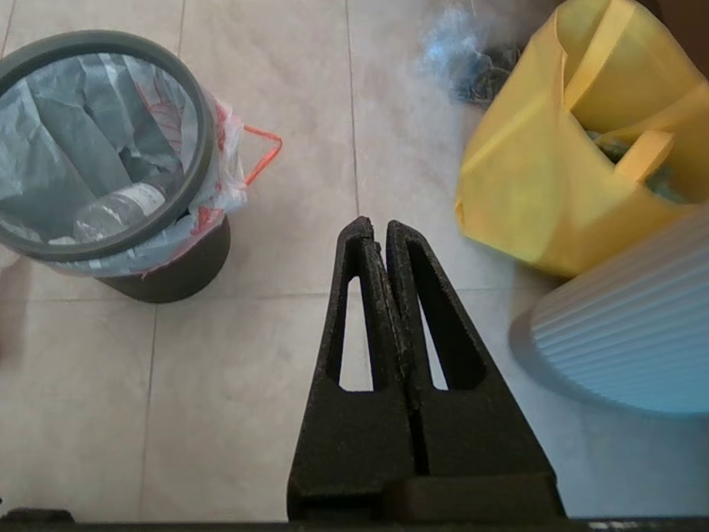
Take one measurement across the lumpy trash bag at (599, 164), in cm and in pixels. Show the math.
Real span: about 30.1 cm
Endpoints: (516, 257), (691, 63)
Span in the image = sqrt((691 - 516)^2 + (257 - 63)^2) = 261 px
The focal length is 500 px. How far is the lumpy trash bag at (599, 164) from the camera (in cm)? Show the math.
Distance from the camera = focal length * real span / span in the image = 500 * 30.1 / 261 = 57.7 cm
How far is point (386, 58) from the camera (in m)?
0.879
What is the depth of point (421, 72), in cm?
87.1
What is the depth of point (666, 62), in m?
0.498
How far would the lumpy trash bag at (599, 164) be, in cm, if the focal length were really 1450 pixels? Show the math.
Distance from the camera = focal length * real span / span in the image = 1450 * 30.1 / 261 = 167.2 cm
